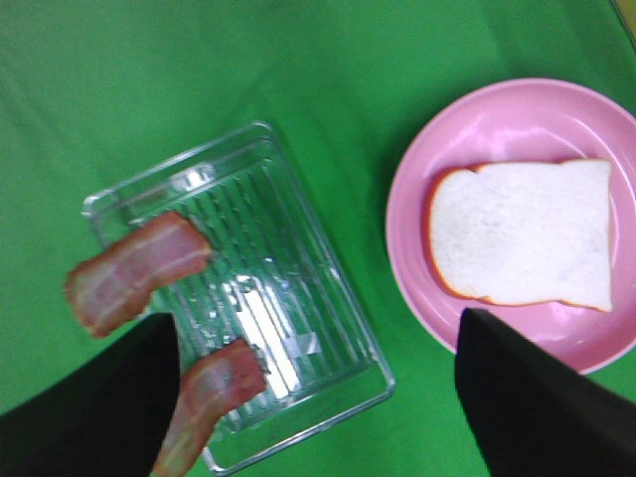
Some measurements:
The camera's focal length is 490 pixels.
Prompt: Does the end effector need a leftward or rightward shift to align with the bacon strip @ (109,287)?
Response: left

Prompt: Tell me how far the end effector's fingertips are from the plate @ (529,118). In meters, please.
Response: 0.305 m

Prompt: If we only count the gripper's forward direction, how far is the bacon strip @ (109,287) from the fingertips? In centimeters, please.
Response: 16.3 cm

